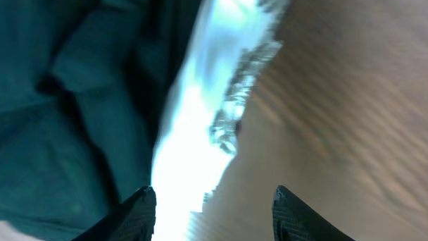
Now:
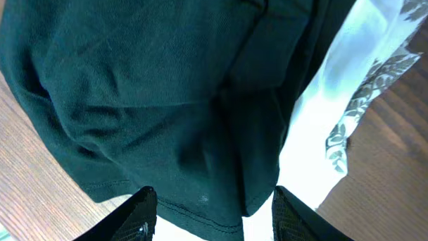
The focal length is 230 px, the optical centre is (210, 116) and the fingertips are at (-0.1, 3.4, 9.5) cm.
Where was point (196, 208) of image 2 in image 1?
[70, 220]
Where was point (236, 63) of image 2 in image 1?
[58, 59]
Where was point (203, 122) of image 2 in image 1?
[50, 129]
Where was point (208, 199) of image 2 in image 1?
[80, 209]
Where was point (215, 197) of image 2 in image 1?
[88, 205]
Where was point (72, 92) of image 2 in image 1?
out of view
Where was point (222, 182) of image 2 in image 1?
[90, 186]
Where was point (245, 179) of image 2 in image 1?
[115, 180]
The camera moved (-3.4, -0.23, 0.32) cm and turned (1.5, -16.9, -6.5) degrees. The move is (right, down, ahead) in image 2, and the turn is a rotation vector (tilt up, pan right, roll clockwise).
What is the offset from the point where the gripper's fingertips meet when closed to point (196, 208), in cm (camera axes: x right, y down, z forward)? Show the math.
Match in image 1: (70, 220)
Lens distortion: small
With the camera's turn undone = (70, 220) rotated by (-1.5, 16.9, 6.5) degrees = (140, 203)
Disparity in x = 140 − 196 = -56 px
Pixels from centre = 140 − 210 = -70 px
Depth = (focal length × move right − pixels from centre × move ahead) ÷ disparity = (230 × (-3.4) − (-70) × 0.32) ÷ (-56) = (-782 − (-22.4)) ÷ (-56) = -759.6 ÷ (-56) = 13.6 cm
Right of the camera = (x − centre x) × depth ÷ focal length = (196 − 210) × 13.6 ÷ 230 = -0.8 cm
Down from the camera = (y − centre y) × depth ÷ focal length = (208 − 116) × 13.6 ÷ 230 = 5.4 cm
From the fingertips = (right, down, depth) − fingertips = (-0.8, 5.4, 13.6) − (-0.1, 3.4, 9.5) = (-0.7, 2.0, 4.1) cm
Between the fingers? no
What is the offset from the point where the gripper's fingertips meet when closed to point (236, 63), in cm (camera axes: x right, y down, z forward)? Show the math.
Match in image 1: (58, 59)
Lens distortion: small
With the camera's turn undone = (58, 59) rotated by (-1.5, 16.9, 6.5) degrees = (148, 61)
Disparity in x = 148 − 236 = -88 px
Pixels from centre = 148 − 210 = -62 px
Depth = (focal length × move right − pixels from centre × move ahead) ÷ disparity = (230 × (-3.4) − (-62) × 0.32) ÷ (-88) = (-782 − (-19.84)) ÷ (-88) = -762.16 ÷ (-88) = 8.7 cm
Right of the camera = (x − centre x) × depth ÷ focal length = (236 − 210) × 8.7 ÷ 230 = 1.0 cm
Down from the camera = (y − centre y) × depth ÷ focal length = (63 − 116) × 8.7 ÷ 230 = -2.0 cm
From the fingertips = (right, down, depth) − fingertips = (1.0, -2.0, 8.7) − (-0.1, 3.4, 9.5) = (1.1, -5.4, -0.8) cm
Between the fingers? no
